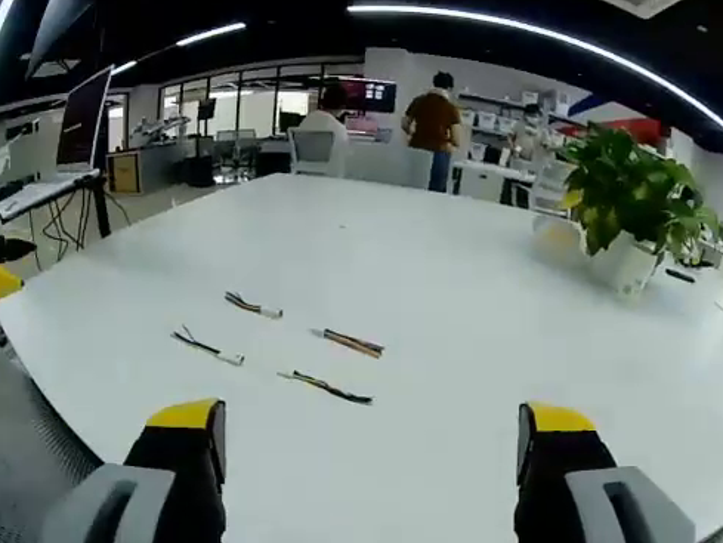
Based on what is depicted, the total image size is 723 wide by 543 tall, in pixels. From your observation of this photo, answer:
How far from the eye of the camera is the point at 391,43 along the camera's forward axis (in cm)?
472.9

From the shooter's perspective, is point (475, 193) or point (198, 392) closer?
point (198, 392)

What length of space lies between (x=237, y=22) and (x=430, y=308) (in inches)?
210.39

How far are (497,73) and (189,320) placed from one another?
6.210 m

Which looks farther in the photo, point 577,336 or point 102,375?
point 577,336

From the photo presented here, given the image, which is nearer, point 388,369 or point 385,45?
point 388,369

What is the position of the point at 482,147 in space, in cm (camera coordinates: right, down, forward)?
(211.7, -217.6, 490.6)

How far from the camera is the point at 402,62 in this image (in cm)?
494.0

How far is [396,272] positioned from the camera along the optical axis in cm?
49.3

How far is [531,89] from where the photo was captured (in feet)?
14.727

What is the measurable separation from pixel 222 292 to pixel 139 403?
20.5 centimetres

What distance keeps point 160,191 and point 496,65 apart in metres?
6.250

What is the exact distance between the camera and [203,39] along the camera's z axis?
3.916 metres

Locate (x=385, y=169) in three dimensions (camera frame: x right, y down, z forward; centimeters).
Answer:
(9.7, -41.9, 124.1)

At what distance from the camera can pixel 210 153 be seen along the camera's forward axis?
5.096 metres

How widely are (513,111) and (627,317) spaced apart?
218.94 inches

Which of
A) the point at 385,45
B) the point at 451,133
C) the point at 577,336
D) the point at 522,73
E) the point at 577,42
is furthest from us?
the point at 385,45

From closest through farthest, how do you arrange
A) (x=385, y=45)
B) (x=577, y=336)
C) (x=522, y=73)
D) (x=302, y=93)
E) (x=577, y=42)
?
(x=577, y=336)
(x=577, y=42)
(x=522, y=73)
(x=385, y=45)
(x=302, y=93)

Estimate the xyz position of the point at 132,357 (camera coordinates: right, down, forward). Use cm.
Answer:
(-24.3, 9.1, 25.9)

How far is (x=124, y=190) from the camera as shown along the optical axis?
13.228ft

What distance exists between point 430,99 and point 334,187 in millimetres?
1723

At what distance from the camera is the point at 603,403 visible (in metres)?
0.241

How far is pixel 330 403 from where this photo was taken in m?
0.251
